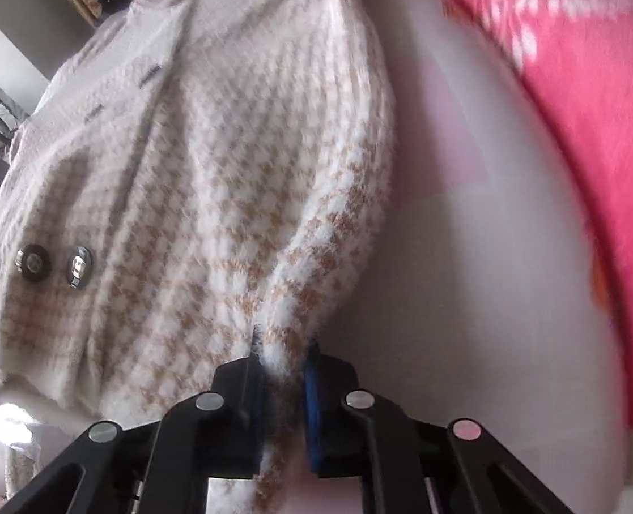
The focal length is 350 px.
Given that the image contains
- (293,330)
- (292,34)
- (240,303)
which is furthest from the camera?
(292,34)

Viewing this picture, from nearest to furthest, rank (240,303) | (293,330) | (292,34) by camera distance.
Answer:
(293,330), (240,303), (292,34)

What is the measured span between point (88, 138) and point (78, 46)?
171.7 centimetres

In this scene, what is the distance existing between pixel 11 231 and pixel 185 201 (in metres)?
0.213

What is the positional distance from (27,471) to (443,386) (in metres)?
0.235

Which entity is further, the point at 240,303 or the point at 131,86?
the point at 131,86

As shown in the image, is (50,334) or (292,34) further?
(292,34)

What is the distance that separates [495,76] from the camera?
0.521 ft

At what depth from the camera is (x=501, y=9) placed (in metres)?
0.178

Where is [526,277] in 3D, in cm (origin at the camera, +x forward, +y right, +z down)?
(11.7, 8.1, 0.8)

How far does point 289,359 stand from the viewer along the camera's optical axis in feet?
0.339

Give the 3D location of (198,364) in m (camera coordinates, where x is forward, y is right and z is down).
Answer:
(0.137, -0.049, 0.046)

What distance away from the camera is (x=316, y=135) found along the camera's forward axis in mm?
167

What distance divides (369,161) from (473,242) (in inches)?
2.12

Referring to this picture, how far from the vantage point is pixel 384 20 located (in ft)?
0.650

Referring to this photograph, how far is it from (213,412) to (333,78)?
0.572ft

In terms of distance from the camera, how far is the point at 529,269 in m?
0.117

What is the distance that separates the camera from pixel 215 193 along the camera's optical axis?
0.529 feet

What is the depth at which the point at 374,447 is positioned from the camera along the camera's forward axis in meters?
0.064

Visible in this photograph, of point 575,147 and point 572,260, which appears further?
point 575,147

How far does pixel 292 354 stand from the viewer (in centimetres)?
10.4

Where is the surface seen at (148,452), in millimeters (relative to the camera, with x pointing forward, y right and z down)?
(61, -36, 43)

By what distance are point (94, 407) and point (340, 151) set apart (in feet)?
0.592
